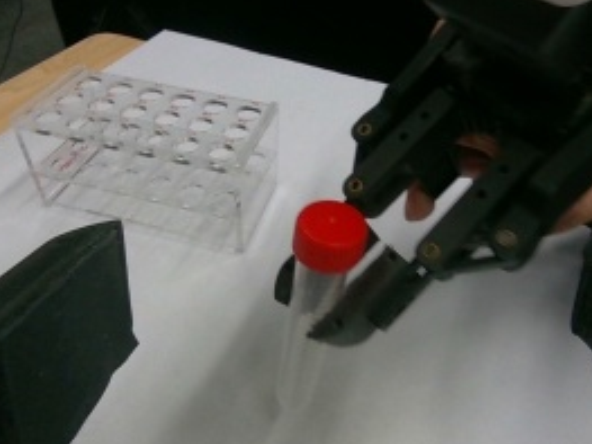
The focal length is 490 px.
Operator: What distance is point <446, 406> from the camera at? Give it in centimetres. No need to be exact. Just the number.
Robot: 26
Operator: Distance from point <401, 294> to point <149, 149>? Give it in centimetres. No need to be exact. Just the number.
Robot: 20
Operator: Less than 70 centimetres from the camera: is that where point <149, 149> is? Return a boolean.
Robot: True
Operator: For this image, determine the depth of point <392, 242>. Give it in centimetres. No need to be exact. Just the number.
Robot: 35
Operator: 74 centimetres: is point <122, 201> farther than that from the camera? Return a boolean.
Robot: False
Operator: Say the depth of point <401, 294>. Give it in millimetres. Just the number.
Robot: 159
